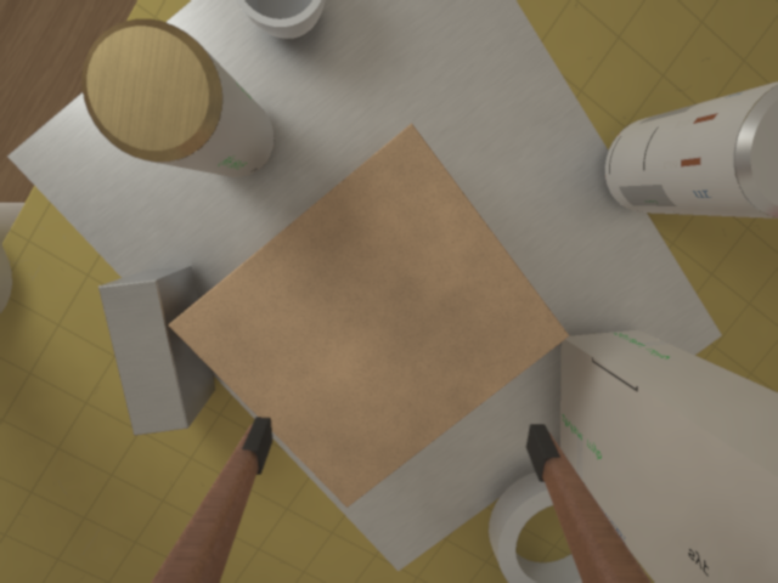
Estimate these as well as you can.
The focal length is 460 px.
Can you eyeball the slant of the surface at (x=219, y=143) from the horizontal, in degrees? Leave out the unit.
90

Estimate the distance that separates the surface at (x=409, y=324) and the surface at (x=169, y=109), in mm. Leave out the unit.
159

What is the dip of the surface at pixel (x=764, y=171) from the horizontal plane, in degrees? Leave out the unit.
0

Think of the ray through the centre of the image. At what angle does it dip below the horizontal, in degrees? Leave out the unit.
78

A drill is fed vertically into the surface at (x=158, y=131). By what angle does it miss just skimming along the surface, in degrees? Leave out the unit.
90

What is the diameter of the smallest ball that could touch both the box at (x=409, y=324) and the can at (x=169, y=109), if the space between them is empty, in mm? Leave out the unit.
43

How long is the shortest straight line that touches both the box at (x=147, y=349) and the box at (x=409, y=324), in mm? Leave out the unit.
7

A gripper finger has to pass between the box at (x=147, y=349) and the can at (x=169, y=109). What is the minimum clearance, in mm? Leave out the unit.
67

